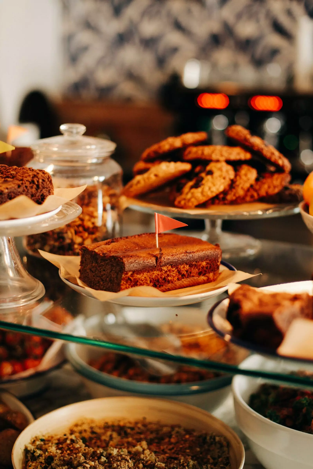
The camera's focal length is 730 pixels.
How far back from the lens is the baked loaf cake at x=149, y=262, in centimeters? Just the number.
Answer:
98.1
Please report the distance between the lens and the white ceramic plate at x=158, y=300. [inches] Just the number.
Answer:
36.9
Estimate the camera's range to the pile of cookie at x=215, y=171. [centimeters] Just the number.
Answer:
118.9
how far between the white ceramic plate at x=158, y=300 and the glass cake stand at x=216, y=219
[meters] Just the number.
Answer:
0.334
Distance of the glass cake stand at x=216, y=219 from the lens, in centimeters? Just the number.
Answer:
123.6
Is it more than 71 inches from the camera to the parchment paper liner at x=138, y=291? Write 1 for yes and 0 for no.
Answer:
0
